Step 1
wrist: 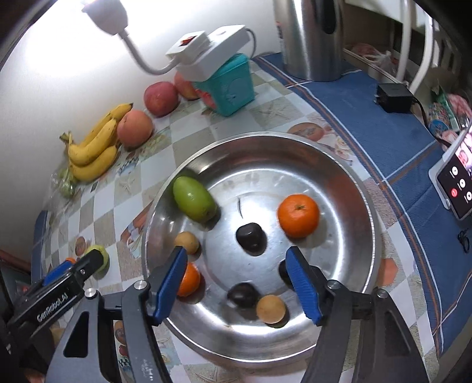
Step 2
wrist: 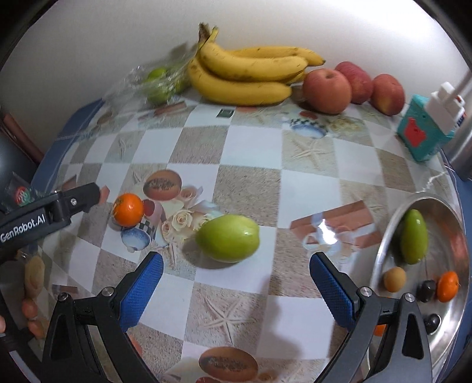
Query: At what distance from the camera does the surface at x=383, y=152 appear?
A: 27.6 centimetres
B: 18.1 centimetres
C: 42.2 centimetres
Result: B
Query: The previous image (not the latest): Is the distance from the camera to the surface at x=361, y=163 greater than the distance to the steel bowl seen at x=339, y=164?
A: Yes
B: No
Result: A
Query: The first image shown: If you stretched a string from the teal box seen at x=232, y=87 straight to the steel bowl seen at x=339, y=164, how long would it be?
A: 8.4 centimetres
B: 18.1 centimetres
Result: B
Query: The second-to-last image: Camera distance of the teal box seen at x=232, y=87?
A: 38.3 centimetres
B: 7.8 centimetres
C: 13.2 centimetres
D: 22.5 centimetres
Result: D
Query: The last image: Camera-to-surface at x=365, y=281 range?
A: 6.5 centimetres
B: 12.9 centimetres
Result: B
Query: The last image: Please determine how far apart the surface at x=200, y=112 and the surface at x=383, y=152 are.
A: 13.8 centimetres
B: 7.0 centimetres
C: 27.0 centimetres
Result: C
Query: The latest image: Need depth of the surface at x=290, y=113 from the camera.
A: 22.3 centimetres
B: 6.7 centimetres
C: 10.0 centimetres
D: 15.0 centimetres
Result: A
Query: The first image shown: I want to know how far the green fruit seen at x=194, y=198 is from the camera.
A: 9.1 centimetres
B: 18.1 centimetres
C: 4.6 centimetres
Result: B
